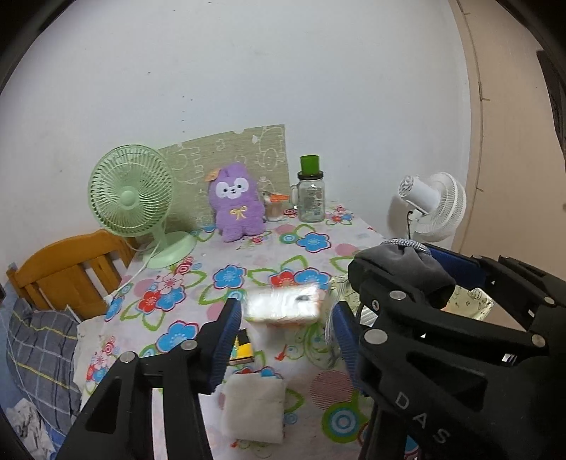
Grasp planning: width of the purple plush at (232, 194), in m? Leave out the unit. 0.127
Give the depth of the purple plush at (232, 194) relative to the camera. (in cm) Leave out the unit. 56.0
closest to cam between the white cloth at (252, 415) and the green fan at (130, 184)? white cloth
